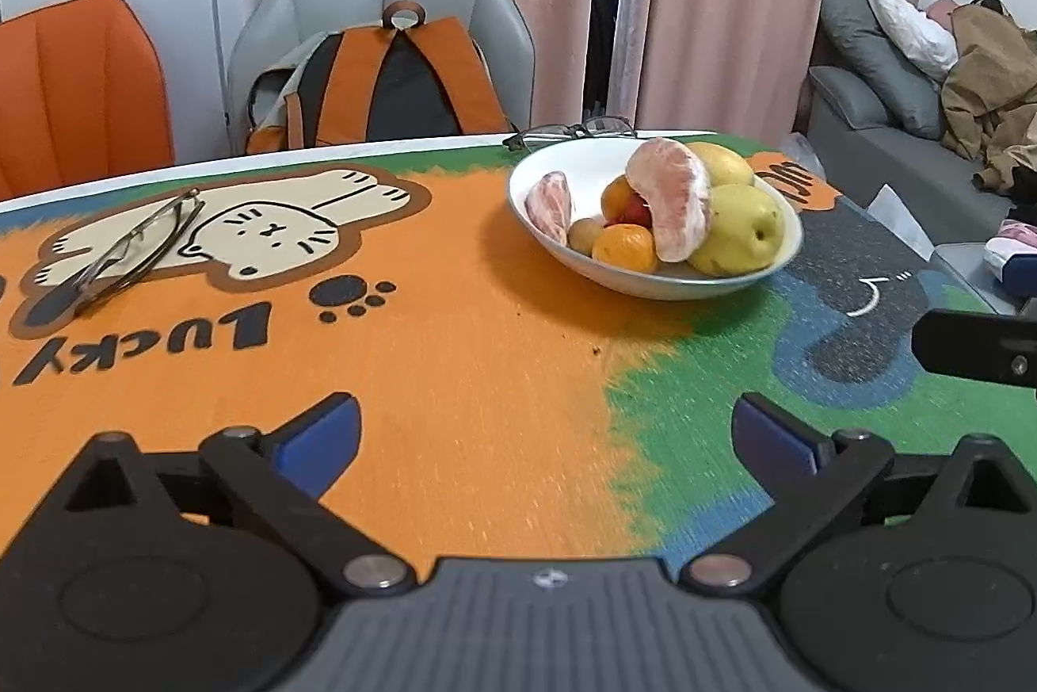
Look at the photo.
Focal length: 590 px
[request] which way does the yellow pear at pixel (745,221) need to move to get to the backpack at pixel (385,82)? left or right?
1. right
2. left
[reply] 2.
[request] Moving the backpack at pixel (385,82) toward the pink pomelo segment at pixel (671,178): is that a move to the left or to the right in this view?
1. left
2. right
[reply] 2.
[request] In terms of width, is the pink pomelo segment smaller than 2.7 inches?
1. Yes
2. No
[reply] 1.
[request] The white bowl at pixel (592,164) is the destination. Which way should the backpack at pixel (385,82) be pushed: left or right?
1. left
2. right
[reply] 2.
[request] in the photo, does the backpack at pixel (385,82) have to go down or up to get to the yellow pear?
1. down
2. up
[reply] 1.
